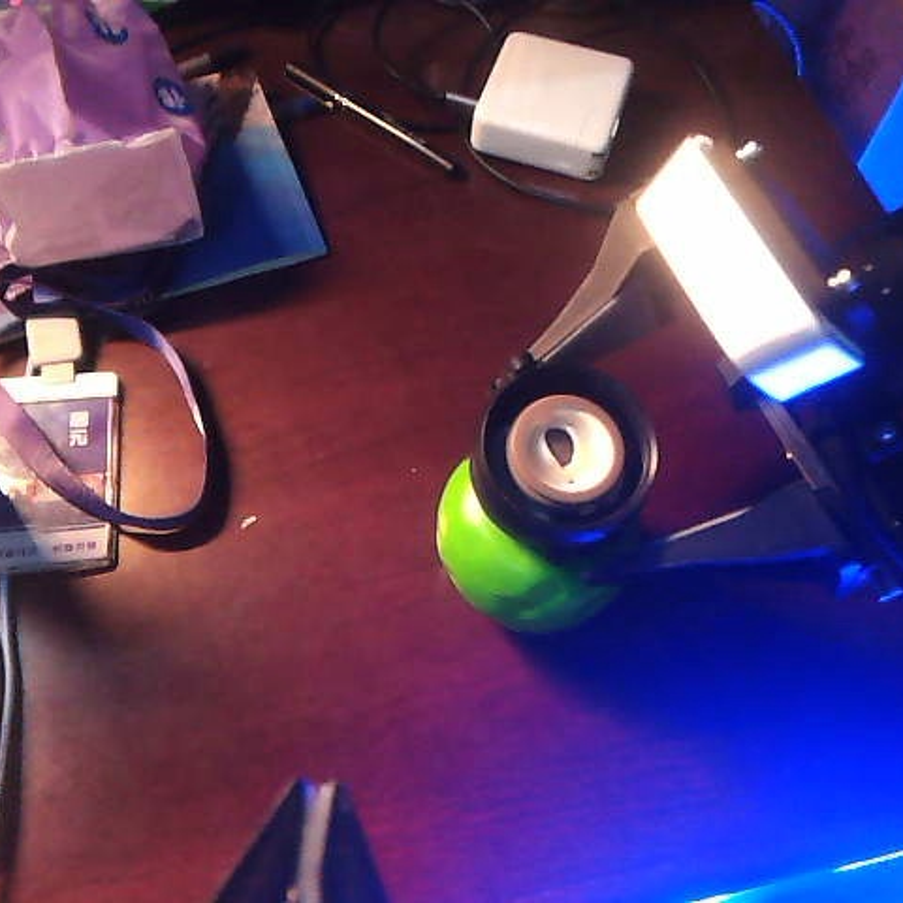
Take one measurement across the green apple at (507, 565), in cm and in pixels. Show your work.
Actual size ≈ 6.9 cm
Opposite edges: (439, 505), (572, 624)
Size in pixels = √((572 - 439)² + (624 - 505)²) = 178 px
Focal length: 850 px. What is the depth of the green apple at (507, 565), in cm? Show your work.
Distance from the camera = focal length × actual size / size in pixels = 850 × 6.9 / 178 = 32.9 cm
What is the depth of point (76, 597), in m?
0.39
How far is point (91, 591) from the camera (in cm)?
38.7
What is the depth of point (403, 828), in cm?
33.8
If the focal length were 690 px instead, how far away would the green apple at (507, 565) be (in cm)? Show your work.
Distance from the camera = focal length × actual size / size in pixels = 690 × 6.9 / 178 = 26.7 cm
